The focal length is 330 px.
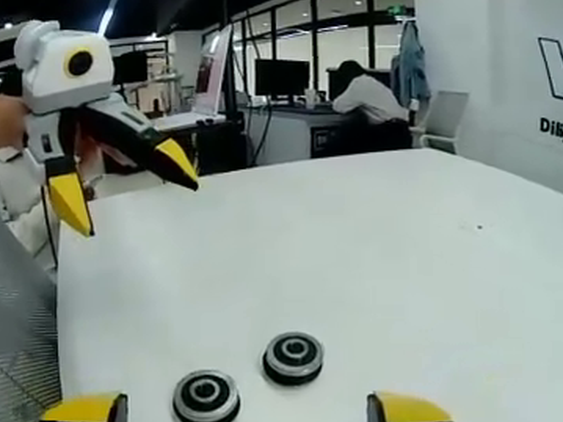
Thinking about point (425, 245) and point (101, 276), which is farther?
point (425, 245)

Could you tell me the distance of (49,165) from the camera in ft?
0.720

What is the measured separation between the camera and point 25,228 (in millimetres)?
644

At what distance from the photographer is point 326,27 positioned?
12.774 ft

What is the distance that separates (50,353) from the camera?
235 mm

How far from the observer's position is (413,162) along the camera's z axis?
0.923 meters

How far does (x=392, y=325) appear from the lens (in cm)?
27.6

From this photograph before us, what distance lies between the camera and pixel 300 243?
16.65 inches

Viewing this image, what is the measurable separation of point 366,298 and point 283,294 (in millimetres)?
83

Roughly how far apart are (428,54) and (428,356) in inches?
110.03

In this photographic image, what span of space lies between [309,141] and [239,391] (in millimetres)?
2143

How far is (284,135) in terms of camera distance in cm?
240.8

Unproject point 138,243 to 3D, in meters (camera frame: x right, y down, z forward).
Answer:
(-0.189, 0.042, 0.413)

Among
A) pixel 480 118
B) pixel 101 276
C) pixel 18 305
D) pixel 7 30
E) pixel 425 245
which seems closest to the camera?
pixel 18 305

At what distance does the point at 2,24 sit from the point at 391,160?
502.4 centimetres

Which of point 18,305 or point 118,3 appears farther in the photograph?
point 118,3

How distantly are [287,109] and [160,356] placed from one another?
2399 millimetres

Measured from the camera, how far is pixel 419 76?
89.46 inches

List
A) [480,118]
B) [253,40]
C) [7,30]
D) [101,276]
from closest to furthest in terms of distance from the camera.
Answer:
[101,276], [480,118], [7,30], [253,40]

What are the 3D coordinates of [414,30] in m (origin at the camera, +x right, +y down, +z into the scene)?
(1.080, -1.415, 2.187)

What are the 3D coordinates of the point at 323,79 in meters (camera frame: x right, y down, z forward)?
(0.599, -1.754, 4.183)

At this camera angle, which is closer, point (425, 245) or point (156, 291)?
point (156, 291)

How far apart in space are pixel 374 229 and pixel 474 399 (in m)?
0.298
